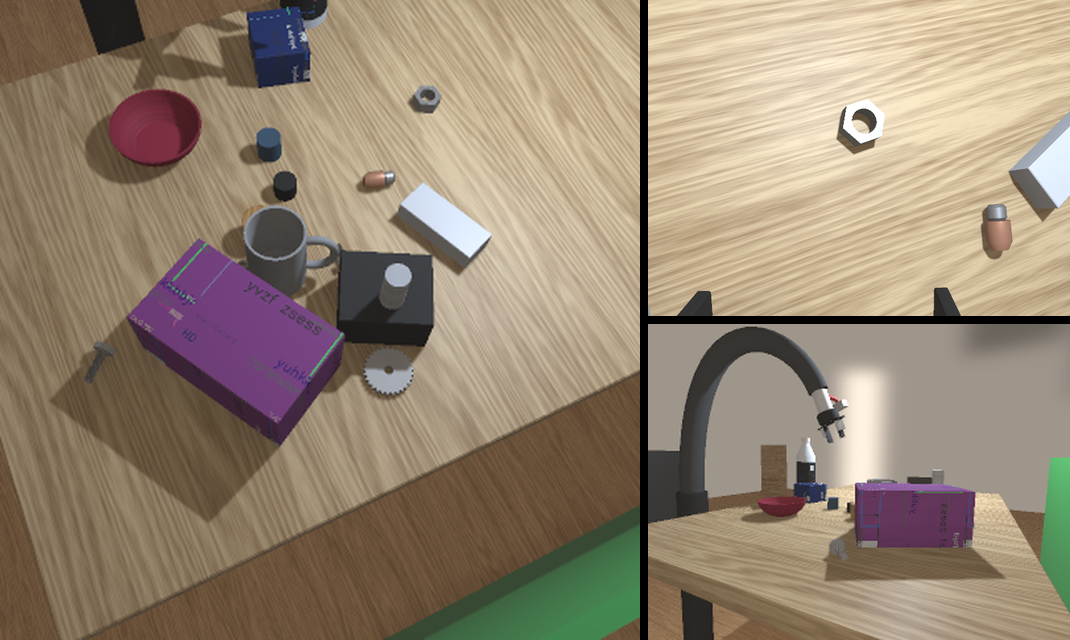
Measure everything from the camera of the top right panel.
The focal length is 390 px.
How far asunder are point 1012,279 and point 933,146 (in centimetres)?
13.9

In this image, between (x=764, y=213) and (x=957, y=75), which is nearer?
(x=764, y=213)

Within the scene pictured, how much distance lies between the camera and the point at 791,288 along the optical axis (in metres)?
0.297

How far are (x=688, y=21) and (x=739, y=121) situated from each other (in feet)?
0.284

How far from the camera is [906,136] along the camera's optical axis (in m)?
0.337

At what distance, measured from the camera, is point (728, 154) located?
29.6 centimetres

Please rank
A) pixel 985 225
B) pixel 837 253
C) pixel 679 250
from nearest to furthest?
pixel 679 250 → pixel 837 253 → pixel 985 225

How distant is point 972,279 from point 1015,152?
0.123 meters

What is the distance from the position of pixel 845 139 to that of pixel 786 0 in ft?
0.412

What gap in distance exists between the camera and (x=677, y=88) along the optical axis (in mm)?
293

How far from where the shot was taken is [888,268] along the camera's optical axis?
1.045 feet

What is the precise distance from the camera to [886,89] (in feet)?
1.108

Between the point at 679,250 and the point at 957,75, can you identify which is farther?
the point at 957,75

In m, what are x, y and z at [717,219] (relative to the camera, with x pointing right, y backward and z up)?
(-0.105, -0.289, -0.045)

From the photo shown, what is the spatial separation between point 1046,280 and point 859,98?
0.237 metres

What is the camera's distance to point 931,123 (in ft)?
1.131

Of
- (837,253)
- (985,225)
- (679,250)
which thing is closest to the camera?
(679,250)

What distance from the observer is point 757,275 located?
0.292m

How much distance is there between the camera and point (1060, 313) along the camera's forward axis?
0.356 metres

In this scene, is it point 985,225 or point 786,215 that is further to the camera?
point 985,225

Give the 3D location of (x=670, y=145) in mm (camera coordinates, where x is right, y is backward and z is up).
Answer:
(-139, -287, 9)

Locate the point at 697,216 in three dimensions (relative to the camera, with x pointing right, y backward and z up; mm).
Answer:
(-118, -286, -43)

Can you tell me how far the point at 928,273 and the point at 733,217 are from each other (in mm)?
165
